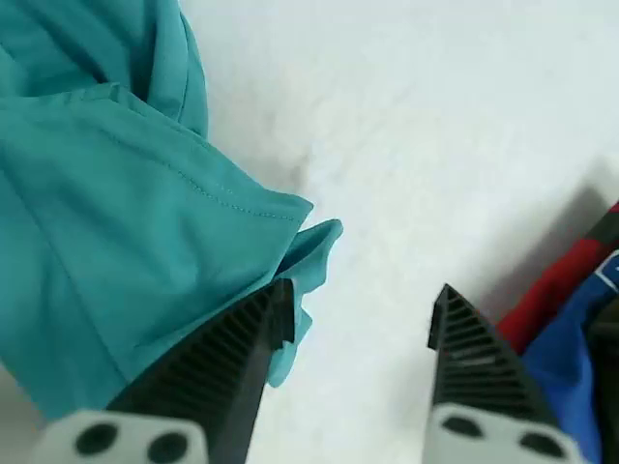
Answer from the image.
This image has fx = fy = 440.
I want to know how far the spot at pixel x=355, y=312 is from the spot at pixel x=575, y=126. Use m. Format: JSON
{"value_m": 0.166}
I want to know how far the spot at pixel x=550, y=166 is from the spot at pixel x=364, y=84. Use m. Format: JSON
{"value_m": 0.117}
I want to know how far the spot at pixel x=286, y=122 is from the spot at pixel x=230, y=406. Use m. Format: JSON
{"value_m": 0.164}
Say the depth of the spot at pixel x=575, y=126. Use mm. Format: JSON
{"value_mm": 252}
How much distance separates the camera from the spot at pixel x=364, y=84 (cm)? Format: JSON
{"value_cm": 23.1}
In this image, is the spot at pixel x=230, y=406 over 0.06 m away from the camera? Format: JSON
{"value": true}
